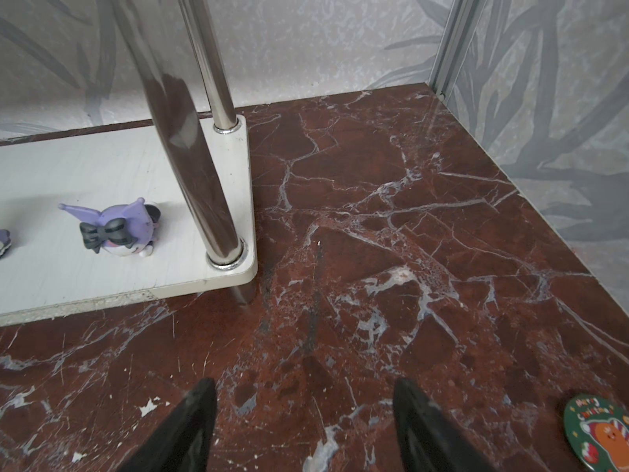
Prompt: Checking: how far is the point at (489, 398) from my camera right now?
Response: Somewhere near 20.5 centimeters.

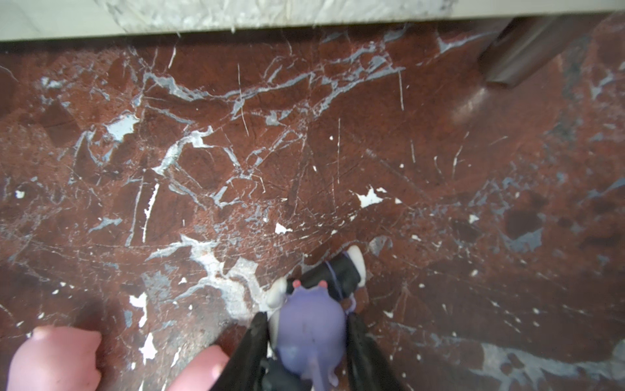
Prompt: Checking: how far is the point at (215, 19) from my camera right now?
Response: Somewhere near 7.8 centimeters.

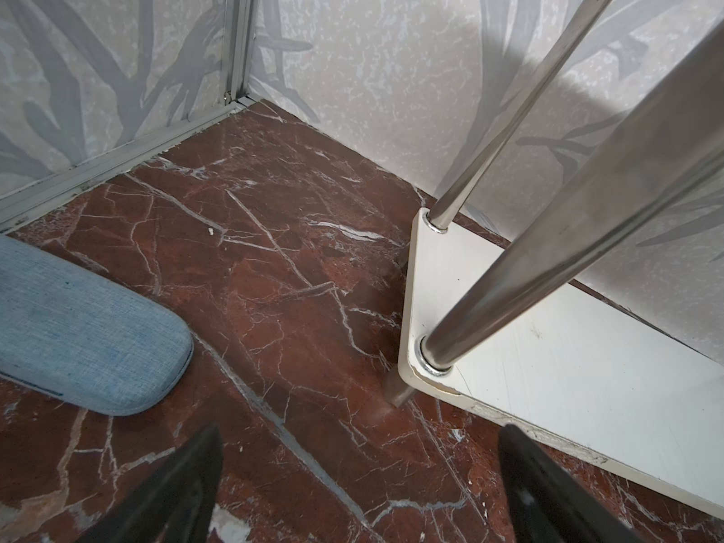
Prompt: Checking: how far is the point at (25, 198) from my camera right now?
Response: Somewhere near 28.0 centimeters.

